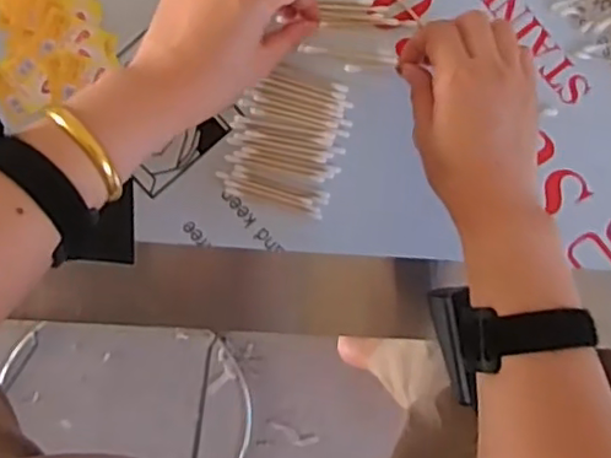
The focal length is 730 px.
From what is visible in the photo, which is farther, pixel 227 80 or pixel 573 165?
pixel 573 165

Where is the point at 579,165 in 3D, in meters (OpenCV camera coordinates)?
(0.199, -0.048, 0.536)

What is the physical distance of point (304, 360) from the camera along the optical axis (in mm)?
1048

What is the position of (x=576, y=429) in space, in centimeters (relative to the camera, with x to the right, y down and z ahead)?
(13.4, 9.7, 38.0)

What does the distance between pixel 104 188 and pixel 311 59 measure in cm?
18.1

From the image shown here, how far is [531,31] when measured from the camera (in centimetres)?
51.2

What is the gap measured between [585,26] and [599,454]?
28.9cm

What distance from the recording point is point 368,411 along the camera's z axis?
42.02 inches

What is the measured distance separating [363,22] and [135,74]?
0.175 metres

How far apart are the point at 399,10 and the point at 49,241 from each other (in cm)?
28.3

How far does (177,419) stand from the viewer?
1010mm

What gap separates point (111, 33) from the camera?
491 millimetres

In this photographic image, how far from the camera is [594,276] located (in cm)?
55.4

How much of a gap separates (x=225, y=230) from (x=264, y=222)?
0.029 m

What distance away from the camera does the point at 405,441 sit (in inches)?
26.91

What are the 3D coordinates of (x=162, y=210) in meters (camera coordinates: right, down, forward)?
(-0.104, -0.015, 0.525)

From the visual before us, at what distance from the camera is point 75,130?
384 millimetres

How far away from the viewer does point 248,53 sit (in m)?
0.430

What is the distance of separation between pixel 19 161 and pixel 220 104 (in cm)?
12.5
